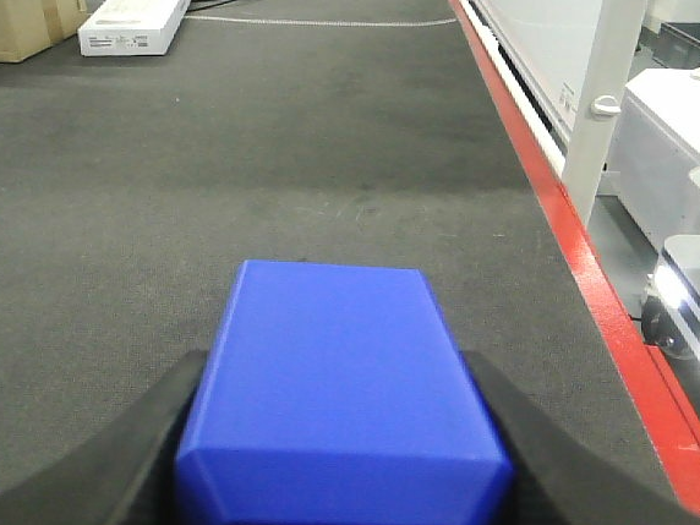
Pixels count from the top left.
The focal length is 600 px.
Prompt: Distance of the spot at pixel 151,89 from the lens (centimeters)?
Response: 89.0 centimeters.

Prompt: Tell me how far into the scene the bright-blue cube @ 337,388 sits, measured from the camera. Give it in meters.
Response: 0.100 meters.

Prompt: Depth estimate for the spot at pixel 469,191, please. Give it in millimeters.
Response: 642 millimeters.

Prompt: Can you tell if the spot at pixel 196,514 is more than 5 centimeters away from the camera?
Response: Yes.

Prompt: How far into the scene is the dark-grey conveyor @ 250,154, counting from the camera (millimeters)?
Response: 712 millimeters.

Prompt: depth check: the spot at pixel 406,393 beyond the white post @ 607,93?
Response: No.

